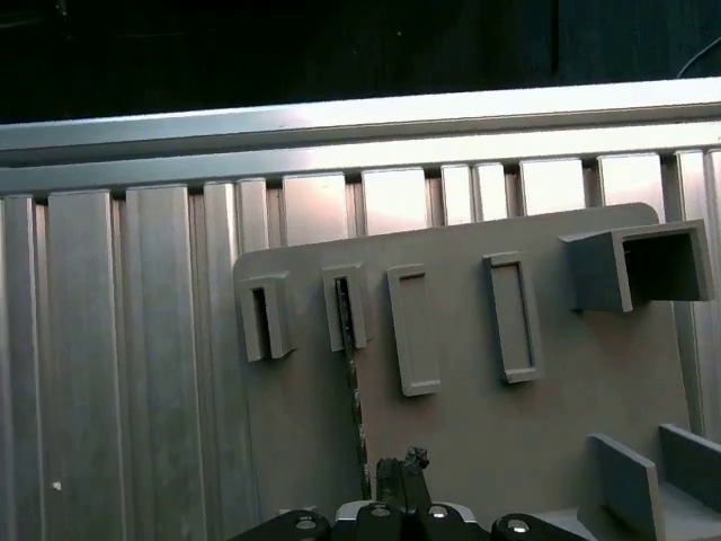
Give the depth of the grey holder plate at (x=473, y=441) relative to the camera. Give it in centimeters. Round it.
21 cm.
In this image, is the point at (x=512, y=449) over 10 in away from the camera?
Nope.
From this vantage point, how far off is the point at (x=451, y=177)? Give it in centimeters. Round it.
22 cm.
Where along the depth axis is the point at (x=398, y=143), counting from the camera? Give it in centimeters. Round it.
22 cm.
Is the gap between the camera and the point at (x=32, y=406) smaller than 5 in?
Nope.
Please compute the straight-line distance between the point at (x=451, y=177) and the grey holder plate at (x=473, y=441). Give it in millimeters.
128 mm.
